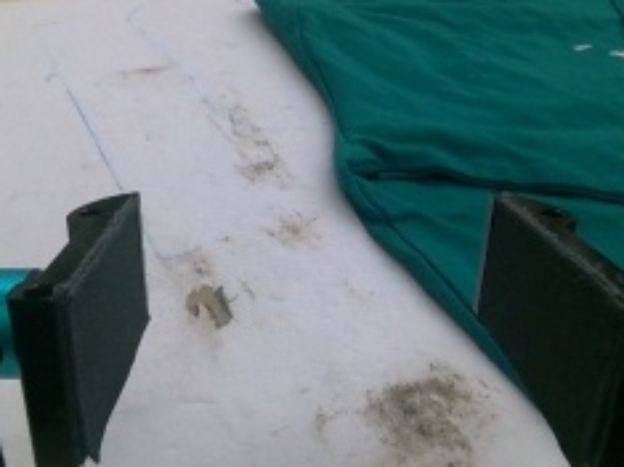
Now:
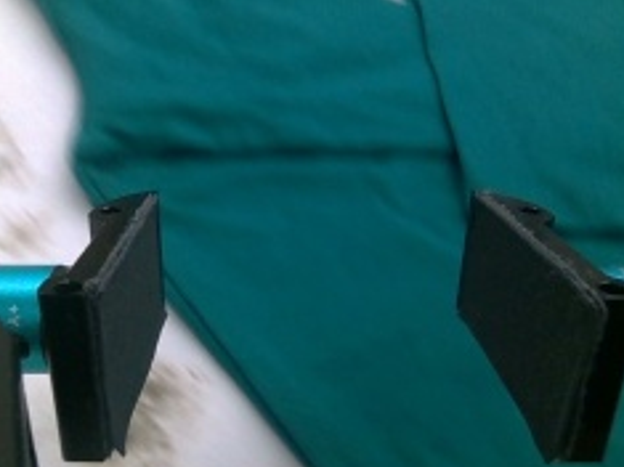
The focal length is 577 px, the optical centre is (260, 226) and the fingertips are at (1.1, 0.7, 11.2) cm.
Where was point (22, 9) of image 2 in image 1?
[264, 38]
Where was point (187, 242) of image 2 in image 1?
[461, 258]
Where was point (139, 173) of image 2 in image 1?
[401, 189]
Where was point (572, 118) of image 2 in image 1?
out of view
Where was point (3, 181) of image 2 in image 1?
[270, 182]
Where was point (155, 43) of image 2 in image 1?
[397, 78]
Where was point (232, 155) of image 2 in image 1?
[491, 184]
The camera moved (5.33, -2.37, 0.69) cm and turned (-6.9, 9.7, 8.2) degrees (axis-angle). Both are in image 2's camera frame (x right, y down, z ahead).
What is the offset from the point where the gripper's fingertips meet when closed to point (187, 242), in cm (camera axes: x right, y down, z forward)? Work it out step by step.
In image 1: (461, 258)
Lens distortion: small
Without the rotation = (461, 258) rotated by (6.9, -9.7, -8.2) degrees = (355, 168)
Parallax in x = 355 - 187 = 168 px
Pixels from centre = 355 - 260 = 95 px
Depth = (focal length × move right - pixels from centre × move ahead) / parallax = (577 × 5.33 - 95 × 0.69) / 168 = (3075.41 - 65.55) / 168 = 3009.86 / 168 = 17.9 cm
Right of the camera = (x - centre x) × depth / focal length = (187 - 260) × 17.9 / 577 = -2.3 cm
Down from the camera = (y - centre y) × depth / focal length = (242 - 226) × 17.9 / 577 = 0.5 cm
Offset = (right, down, depth) - fingertips = (-2.3, 0.5, 17.9) - (1.1, 0.7, 11.2) = (-3.4, -0.2, 6.7) cm
Between the fingers? no
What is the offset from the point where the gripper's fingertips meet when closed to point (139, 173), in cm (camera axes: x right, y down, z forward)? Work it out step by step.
In image 1: (401, 189)
Lens distortion: small
Without the rotation = (401, 189) rotated by (6.9, -9.7, -8.2) degrees = (291, 108)
Parallax in x = 291 - 139 = 152 px
Pixels from centre = 291 - 260 = 31 px
Depth = (focal length × move right - pixels from centre × move ahead) / parallax = (577 × 5.33 - 31 × 0.69) / 152 = (3075.41 - 21.39) / 152 = 3054.02 / 152 = 20.1 cm
Right of the camera = (x - centre x) × depth / focal length = (139 - 260) × 20.1 / 577 = -4.2 cm
Down from the camera = (y - centre y) × depth / focal length = (173 - 226) × 20.1 / 577 = -1.8 cm
Offset = (right, down, depth) - fingertips = (-4.2, -1.8, 20.1) - (1.1, 0.7, 11.2) = (-5.3, -2.5, 8.9) cm
Between the fingers? no
